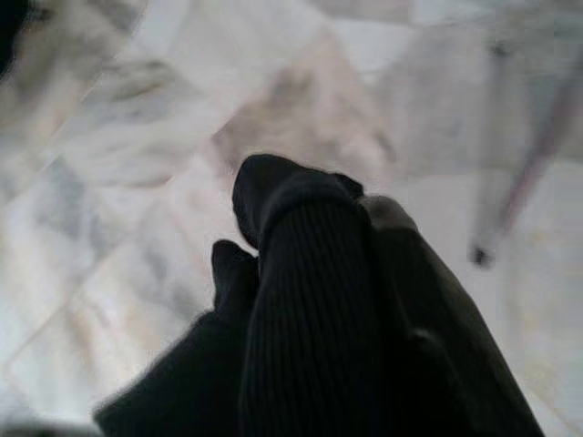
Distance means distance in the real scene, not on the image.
(1) how far away is the spot at (71, 291) from the spot at (86, 282)
Solution: My estimate is 1.5 in.
(2) Report the depth value at the spot at (182, 110).
Solution: 31.8 in or so.
(3) How far away from the viewer does the spot at (108, 129) sit?
Solution: Close to 32.5 in.
(4) I'd like the distance from the camera to the spot at (300, 54).
Solution: The camera is 31.6 in from the spot at (300, 54).
(5) which one closer to camera, the spot at (87, 41) or the spot at (86, 282)?
Solution: The spot at (86, 282).
(6) What's the distance between the spot at (300, 54) and the spot at (108, 129)?
Solution: ~18.0 in
(7) How far away does the spot at (71, 291) sit from the point where this was shot?
Solution: 29.8 in.
